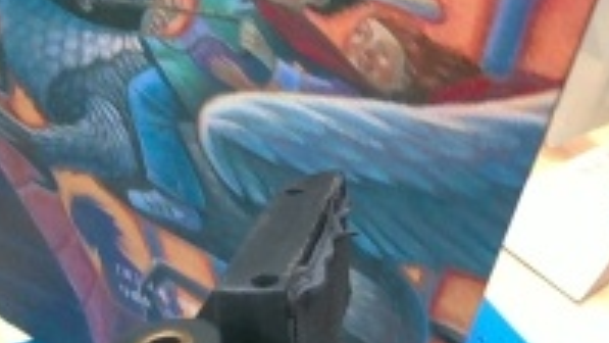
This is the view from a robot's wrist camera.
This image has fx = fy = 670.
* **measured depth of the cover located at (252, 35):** 13.6cm
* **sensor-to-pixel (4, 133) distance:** 20.5cm
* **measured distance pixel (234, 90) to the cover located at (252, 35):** 1.4cm
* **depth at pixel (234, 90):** 14.4cm
